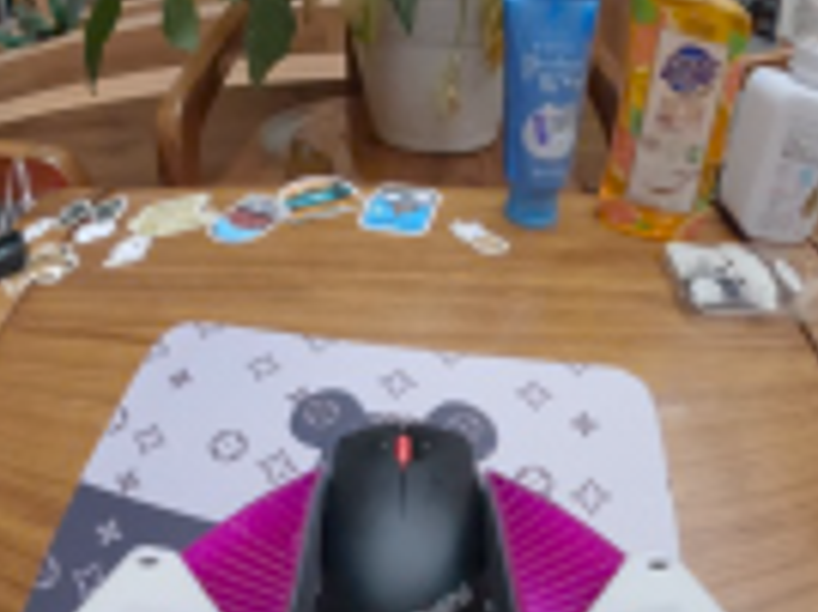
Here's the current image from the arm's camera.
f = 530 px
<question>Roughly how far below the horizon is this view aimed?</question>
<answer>41 deg</answer>
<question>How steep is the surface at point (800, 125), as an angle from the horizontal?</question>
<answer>84 deg</answer>
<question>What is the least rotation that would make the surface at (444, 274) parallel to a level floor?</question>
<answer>0 deg</answer>
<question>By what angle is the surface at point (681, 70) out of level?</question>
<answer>90 deg</answer>
